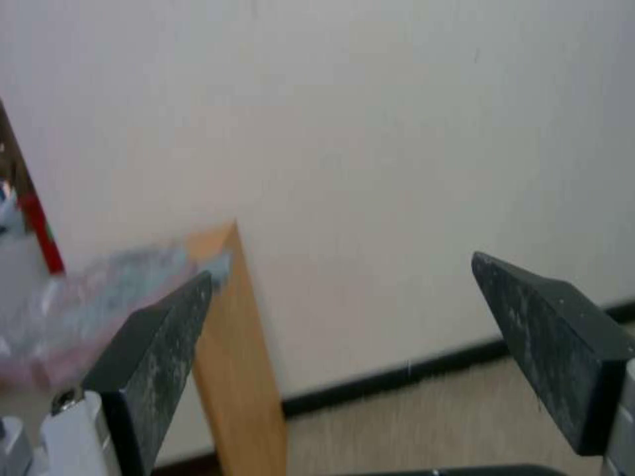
(1) The table at pixel (238, 370) is how far from the camera?
Solution: Somewhere near 21.3 inches.
(2) How far is point (282, 147) from me, looking through this camera?
Solution: 27.4 inches or so.
(3) Estimate how far point (87, 347) lies from the table at pixel (238, 370) in the physical scene.
Solution: The distance is about 9.2 inches.
(4) What's the spatial distance between point (306, 246) and point (349, 82)?
Solution: approx 11.3 inches
(5) Out of point (87, 347) and point (220, 149), which is closer in?
Solution: Point (87, 347), I think.
(6) Estimate the camera's range to point (73, 106).
Solution: 26.1 inches or so.
(7) depth of point (349, 82)
Solution: I'd say 26.3 inches.
